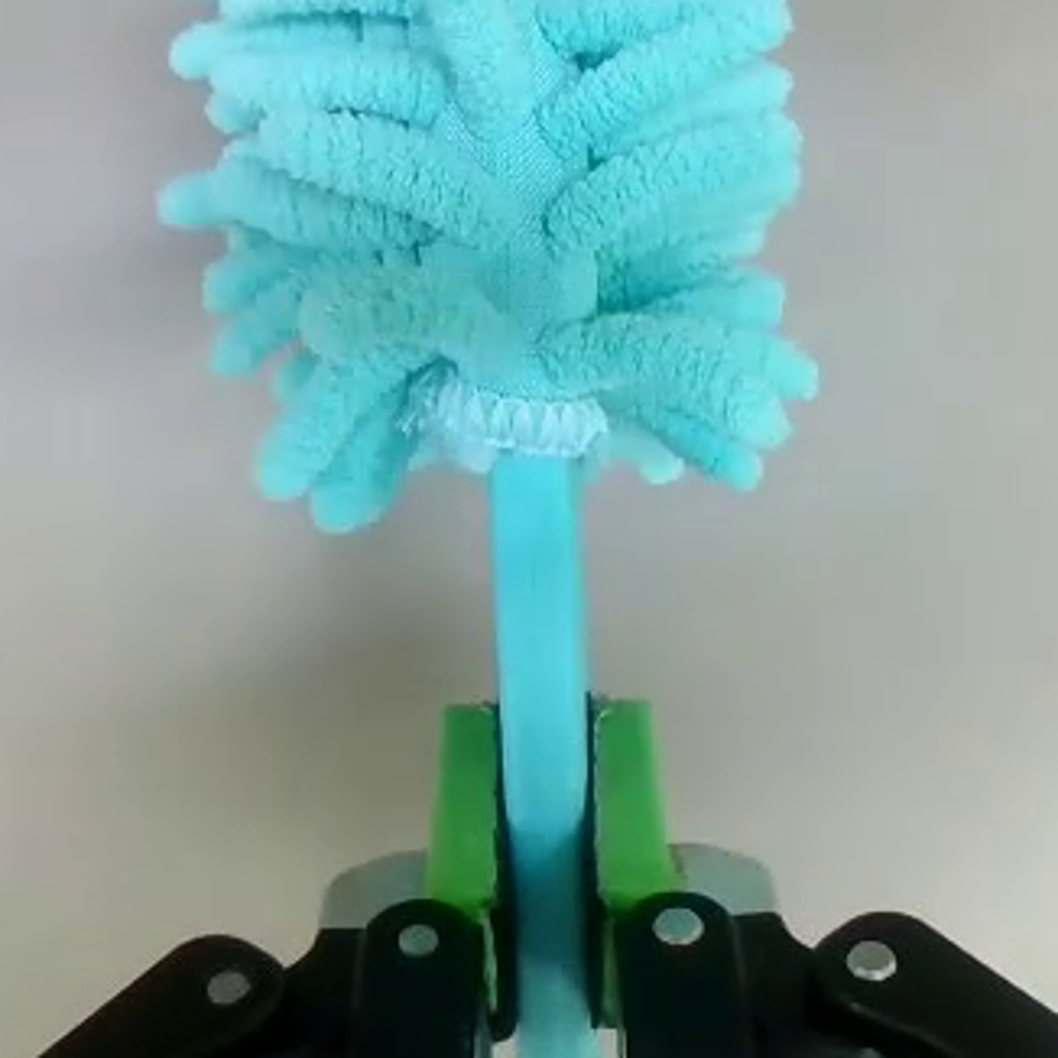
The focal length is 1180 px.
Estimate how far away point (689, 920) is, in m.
0.108
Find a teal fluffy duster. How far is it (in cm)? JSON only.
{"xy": [475, 105], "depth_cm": 11.6}
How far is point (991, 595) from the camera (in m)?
0.246
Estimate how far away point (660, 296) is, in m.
0.132
